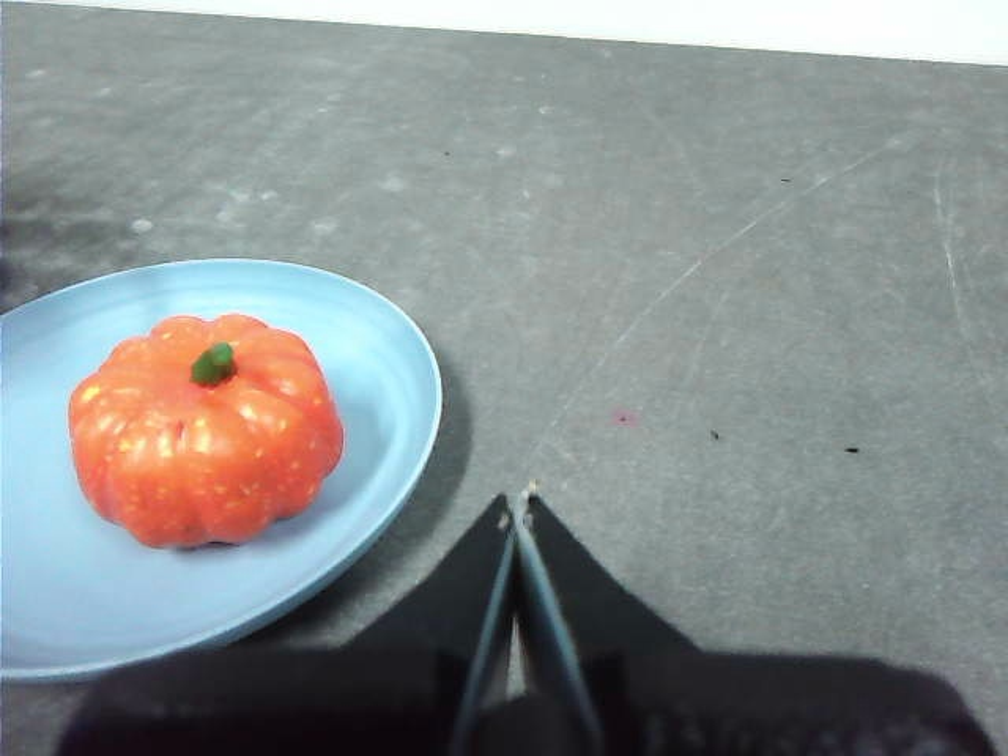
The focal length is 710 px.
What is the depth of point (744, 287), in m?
0.365
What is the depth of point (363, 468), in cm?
26.7
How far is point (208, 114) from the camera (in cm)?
52.4
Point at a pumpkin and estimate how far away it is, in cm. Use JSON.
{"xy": [205, 430], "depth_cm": 20.4}
